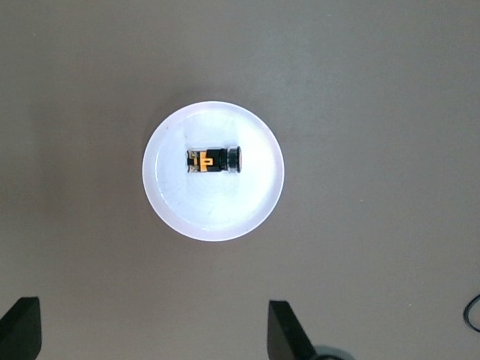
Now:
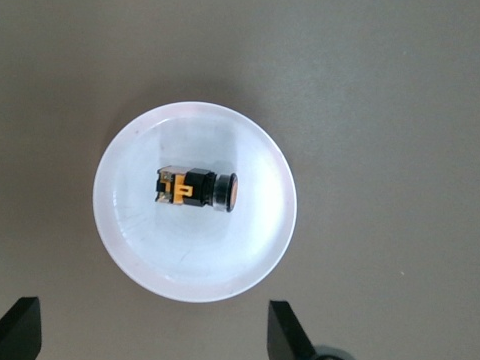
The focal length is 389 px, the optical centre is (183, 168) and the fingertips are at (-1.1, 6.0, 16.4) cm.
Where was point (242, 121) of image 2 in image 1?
[240, 111]
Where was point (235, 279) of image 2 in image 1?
[246, 222]
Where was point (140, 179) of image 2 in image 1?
[173, 160]
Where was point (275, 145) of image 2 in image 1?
[264, 125]
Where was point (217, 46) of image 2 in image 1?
[216, 62]
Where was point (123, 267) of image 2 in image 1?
[167, 223]
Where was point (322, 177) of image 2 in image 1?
[299, 142]
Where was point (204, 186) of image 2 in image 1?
[220, 157]
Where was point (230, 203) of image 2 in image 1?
[239, 166]
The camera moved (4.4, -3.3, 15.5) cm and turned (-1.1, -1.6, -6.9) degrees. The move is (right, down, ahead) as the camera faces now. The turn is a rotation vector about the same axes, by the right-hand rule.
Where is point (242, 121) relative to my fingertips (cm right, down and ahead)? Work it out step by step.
Same point in image 1: (240, 111)
Lens distortion: small, but the point shifts too little to triangulate reliably
Estimated depth ~ 34.0 cm
Right of the camera = (x - centre x) * depth / focal length = (242 - 183) * 34.0 / 389 = 5.2 cm
Down from the camera = (y - centre y) * depth / focal length = (121 - 168) * 34.0 / 389 = -4.1 cm
Offset = (right, down, depth) - fingertips = (5.2, -4.1, 34.0) - (-1.1, 6.0, 16.4) = (6.3, -10.1, 17.6) cm
Between the fingers? no
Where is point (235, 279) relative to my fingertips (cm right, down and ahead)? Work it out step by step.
Same point in image 1: (246, 222)
Lens distortion: small
Without the rotation = (246, 222) rotated by (1.1, 1.6, 6.9) degrees = (250, 222)
Disparity in y = 222 - 279 = -57 px
Pixels from centre = 222 - 168 = 54 px
Depth = (focal length * move down - pixels from centre * move ahead) / disparity = (389 * (-3.3) - 54 * 15.5) / (-57) = (-1283.7 - 837) / (-57) = -2120.7 / (-57) = 37.2 cm
Right of the camera = (x - centre x) * depth / focal length = (235 - 183) * 37.2 / 389 = 5.0 cm
Down from the camera = (y - centre y) * depth / focal length = (279 - 168) * 37.2 / 389 = 10.6 cm
Offset = (right, down, depth) - fingertips = (5.0, 10.6, 37.2) - (-1.1, 6.0, 16.4) = (6.1, 4.6, 20.8) cm
Between the fingers? no
